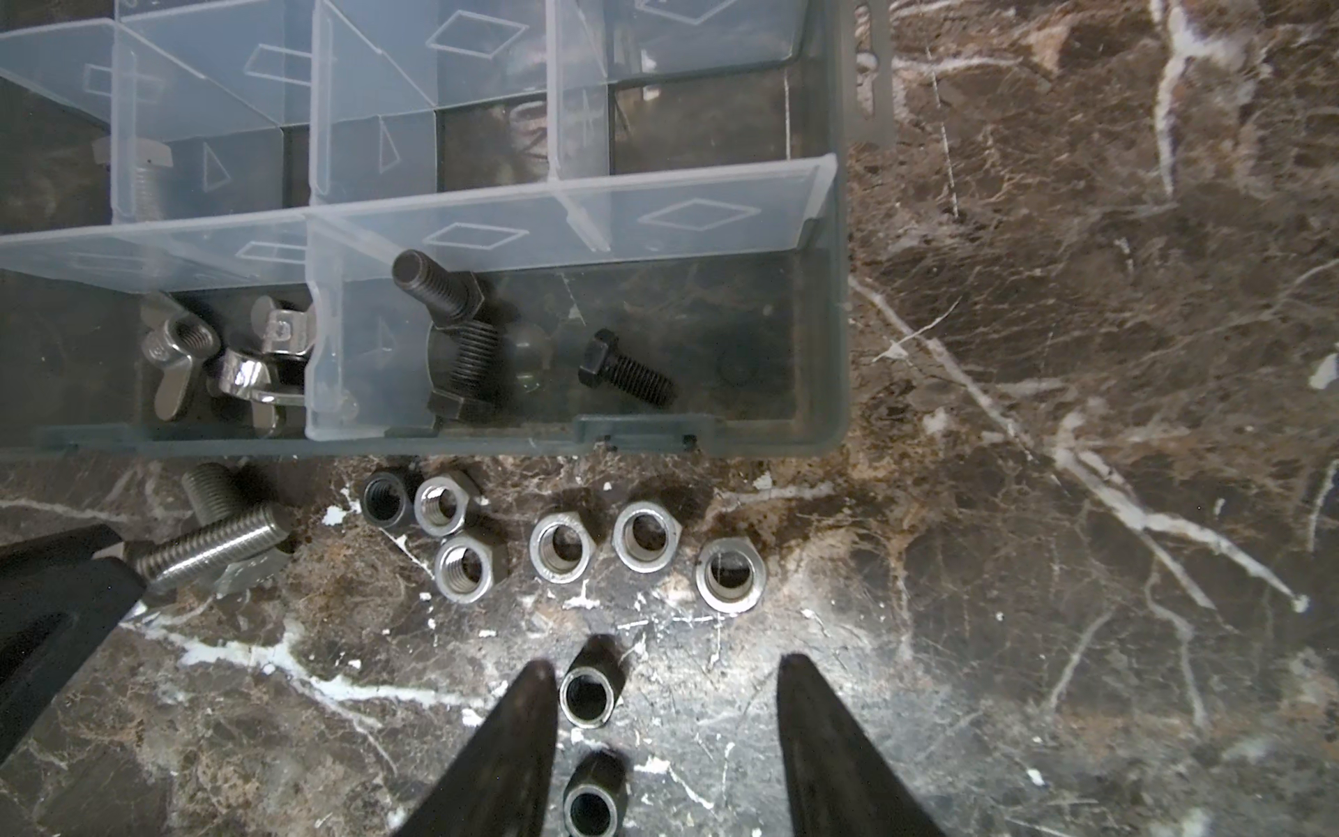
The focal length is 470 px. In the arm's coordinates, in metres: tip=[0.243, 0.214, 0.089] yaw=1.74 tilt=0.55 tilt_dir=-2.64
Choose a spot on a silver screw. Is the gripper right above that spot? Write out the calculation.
Silver screw: pixel (239, 536)
Where the gripper would land: (702, 583)
Error right in the picture ≈ -0.169 m
Error up in the picture ≈ 0.013 m
Picture right, in the arm's axes = (cos(yaw), sin(yaw)) = (cos(1.74), sin(1.74)) = (-0.168, 0.986)
Picture up, in the arm's axes = (-sin(yaw), cos(yaw)) = (-0.986, -0.168)
Move = error right * picture right + error up * picture up = -0.169 * (-0.168, 0.986) + 0.013 * (-0.986, -0.168) = (0.016, -0.169) m
Target = tip + move = (0.243, 0.214) + (0.016, -0.169) = (0.259, 0.045) m
Length of the move = sqrt(0.016^2 + (-0.169)^2) = 0.170 m
Lined up (within 0.02 m)? 0.170 >= 0.02, so no
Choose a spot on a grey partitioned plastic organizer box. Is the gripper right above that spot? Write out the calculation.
Grey partitioned plastic organizer box: pixel (597, 152)
Where the gripper would land: (702, 583)
Error right in the picture ≈ -0.035 m
Error up in the picture ≈ 0.139 m
Picture right, in the arm's axes = (cos(yaw), sin(yaw)) = (cos(1.74), sin(1.74)) = (-0.168, 0.986)
Picture up, in the arm's axes = (-sin(yaw), cos(yaw)) = (-0.986, -0.168)
Move = error right * picture right + error up * picture up = -0.035 * (-0.168, 0.986) + 0.139 * (-0.986, -0.168) = (-0.131, -0.058) m
Target = tip + move = (0.243, 0.214) + (-0.131, -0.058) = (0.112, 0.156) m
Length of the move = sqrt((-0.131)^2 + (-0.058)^2) = 0.143 m
Lined up (within 0.02 m)? 0.143 >= 0.02, so no
